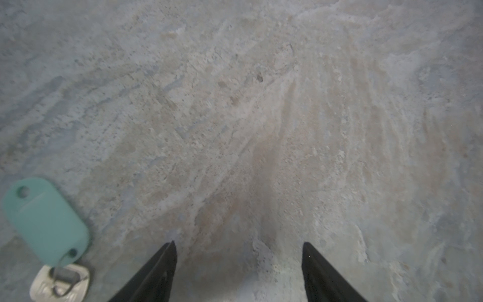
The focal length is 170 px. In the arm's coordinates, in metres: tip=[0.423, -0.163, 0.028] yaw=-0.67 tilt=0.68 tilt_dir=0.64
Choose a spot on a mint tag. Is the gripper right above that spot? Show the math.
Mint tag: at (47, 219)
Spot straight below the gripper: (234, 242)
Error right in the image ≈ -0.100 m
Error up in the image ≈ 0.017 m
Image right, in the arm's axes = (cos(yaw), sin(yaw)) = (cos(-0.67), sin(-0.67)) = (0.784, -0.621)
Image up, in the arm's axes = (-sin(yaw), cos(yaw)) = (0.621, 0.784)
Move = error right · image right + error up · image up = -0.100 · (0.784, -0.621) + 0.017 · (0.621, 0.784) = (-0.068, 0.075) m
Target = tip + move = (0.423, -0.163) + (-0.068, 0.075) = (0.355, -0.088) m
Length of the move = √((-0.068)² + 0.075²) = 0.101 m
Lined up (within 0.02 m)? 0.101 ≥ 0.02, so no
